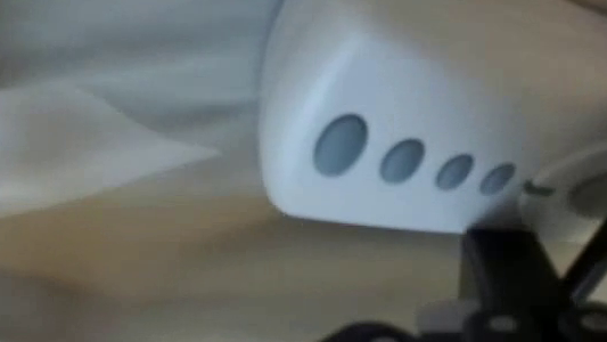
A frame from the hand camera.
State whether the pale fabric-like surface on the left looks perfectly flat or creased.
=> Creased.
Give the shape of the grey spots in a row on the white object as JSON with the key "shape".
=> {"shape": "oval"}
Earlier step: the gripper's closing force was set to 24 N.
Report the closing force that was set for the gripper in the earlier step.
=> The gripper's closing force was set to 24 N.
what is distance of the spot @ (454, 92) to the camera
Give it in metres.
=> 0.134 m, roughly.
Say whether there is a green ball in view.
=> No, there isn't.
